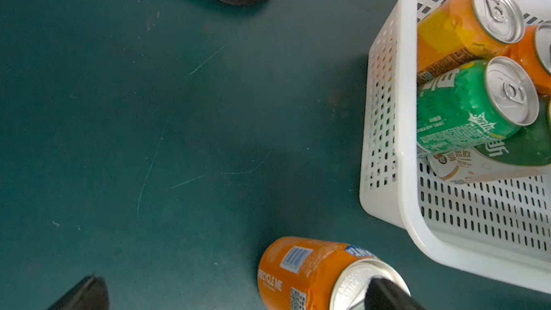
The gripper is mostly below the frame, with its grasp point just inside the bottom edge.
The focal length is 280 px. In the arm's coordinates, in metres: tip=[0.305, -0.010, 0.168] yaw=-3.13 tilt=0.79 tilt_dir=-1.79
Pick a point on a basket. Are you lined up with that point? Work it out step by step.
Basket: pixel (385, 137)
Where the gripper would land if lowered straight down: (195, 254)
Error right in the image ≈ 0.162 m
Error up in the image ≈ 0.093 m
Image right, in the arm's axes = (cos(yaw), sin(yaw)) = (cos(-3.13), sin(-3.13)) = (-1.000, -0.012)
Image up, in the arm's axes = (-sin(yaw), cos(yaw)) = (0.012, -1.000)
Move = error right * image right + error up * image up = 0.162 * (-1.000, -0.012) + 0.093 * (0.012, -1.000) = (-0.161, -0.095) m
New position = tip + move = (0.305, -0.010) + (-0.161, -0.095) = (0.144, -0.105) m
Length of the move = sqrt((-0.161)^2 + (-0.095)^2) = 0.187 m
Lined up (within 0.02 m)? 0.187 >= 0.02, so no
